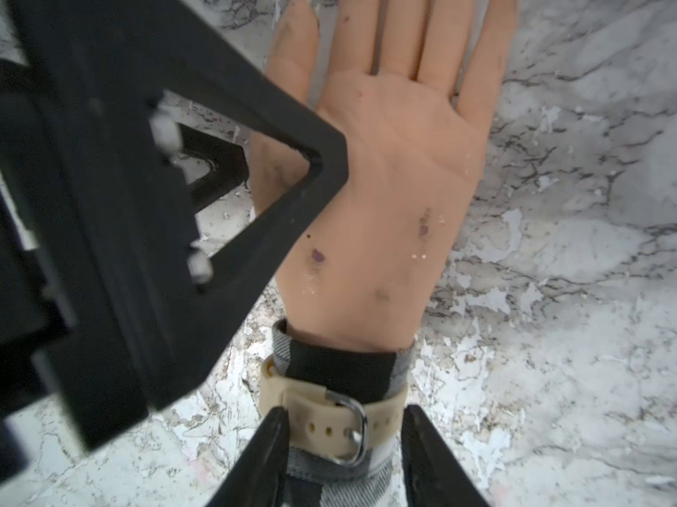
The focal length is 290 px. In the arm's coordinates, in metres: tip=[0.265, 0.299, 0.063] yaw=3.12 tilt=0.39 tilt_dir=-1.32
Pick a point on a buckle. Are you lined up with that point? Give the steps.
Buckle: pixel (355, 429)
Going straight down, the gripper lands at: (351, 354)
Gap right in the picture ≈ 0.005 m
Gap up in the picture ≈ -0.001 m
Picture right, in the arm's axes = (cos(yaw), sin(yaw)) = (cos(3.12), sin(3.12)) = (-1.000, 0.022)
Picture up, in the arm's axes = (-sin(yaw), cos(yaw)) = (-0.022, -1.000)
Move = gap right × picture right + gap up × picture up = 0.005 × (-1.000, 0.022) + (-0.001) × (-0.022, -1.000) = (-0.005, 0.001) m
Goal = tip + move = (0.265, 0.299) + (-0.005, 0.001) = (0.260, 0.300) m
Length of the move = √((-0.005)² + 0.001²) = 0.005 m
Lined up (within 0.02 m)? 0.005 < 0.02, so yes
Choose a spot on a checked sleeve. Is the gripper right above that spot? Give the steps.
Checked sleeve: pixel (339, 365)
Going straight down, the gripper lands at: (351, 354)
Gap right in the picture ≈ 0.000 m
Gap up in the picture ≈ 0.016 m (measured parallel to the ground, though from here the point appears below the landing spot)
Picture right, in the arm's axes = (cos(yaw), sin(yaw)) = (cos(3.12), sin(3.12)) = (-1.000, 0.022)
Picture up, in the arm's axes = (-sin(yaw), cos(yaw)) = (-0.022, -1.000)
Move = gap right × picture right + gap up × picture up = 0.000 × (-1.000, 0.022) + 0.016 × (-0.022, -1.000) = (0.000, -0.016) m
Goal = tip + move = (0.265, 0.299) + (0.000, -0.016) = (0.265, 0.283) m
Length of the move = √(0.000² + (-0.016)²) = 0.016 m
Lined up (within 0.02 m)? 0.016 < 0.02, so yes
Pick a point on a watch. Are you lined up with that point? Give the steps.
Watch: pixel (316, 424)
Going straight down, the gripper lands at: (351, 354)
Gap right in the picture ≈ -0.007 m
Gap up in the picture ≈ 0.000 m
Picture right, in the arm's axes = (cos(yaw), sin(yaw)) = (cos(3.12), sin(3.12)) = (-1.000, 0.022)
Picture up, in the arm's axes = (-sin(yaw), cos(yaw)) = (-0.022, -1.000)
Move = gap right × picture right + gap up × picture up = -0.007 × (-1.000, 0.022) + 0.000 × (-0.022, -1.000) = (0.007, 0.000) m
Goal = tip + move = (0.265, 0.299) + (0.007, 0.000) = (0.272, 0.299) m
Length of the move = √(0.007² + 0.000²) = 0.007 m
Lined up (within 0.02 m)? 0.007 < 0.02, so yes
